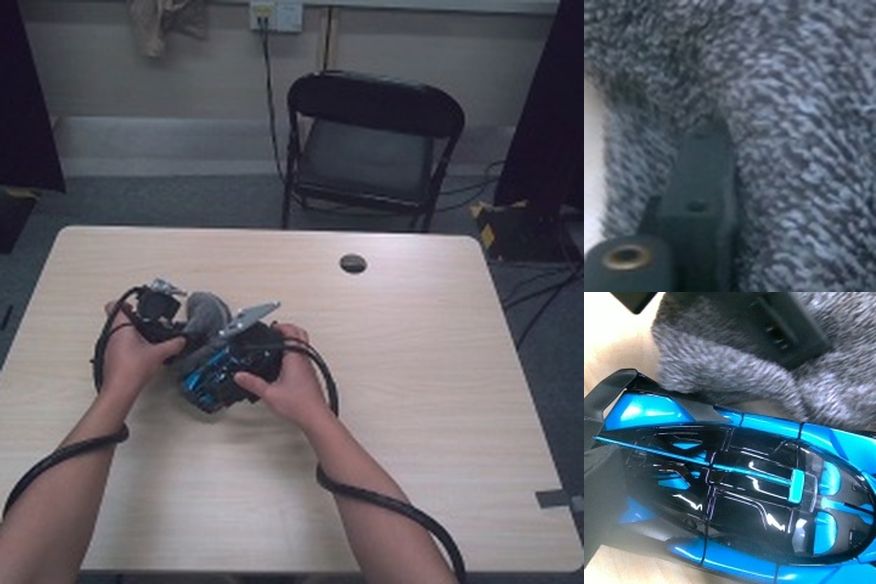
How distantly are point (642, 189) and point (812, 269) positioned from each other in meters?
0.04

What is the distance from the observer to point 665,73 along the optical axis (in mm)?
95

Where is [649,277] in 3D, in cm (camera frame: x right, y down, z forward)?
(-0.9, 1.5, 6.3)

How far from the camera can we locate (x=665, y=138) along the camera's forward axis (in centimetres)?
10.0

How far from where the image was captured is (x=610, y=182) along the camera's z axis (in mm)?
103

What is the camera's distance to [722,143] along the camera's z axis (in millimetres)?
87

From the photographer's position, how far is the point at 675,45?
91mm

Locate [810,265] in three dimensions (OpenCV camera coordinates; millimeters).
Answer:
(10, 15, 73)

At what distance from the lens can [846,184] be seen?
0.251 feet

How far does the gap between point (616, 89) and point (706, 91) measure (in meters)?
0.02

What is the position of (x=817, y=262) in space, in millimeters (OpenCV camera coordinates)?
(11, 15, 73)

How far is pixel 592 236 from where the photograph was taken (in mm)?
126

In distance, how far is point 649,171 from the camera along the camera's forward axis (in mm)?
100

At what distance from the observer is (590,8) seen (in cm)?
9.3

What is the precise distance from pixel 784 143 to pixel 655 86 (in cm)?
2.9
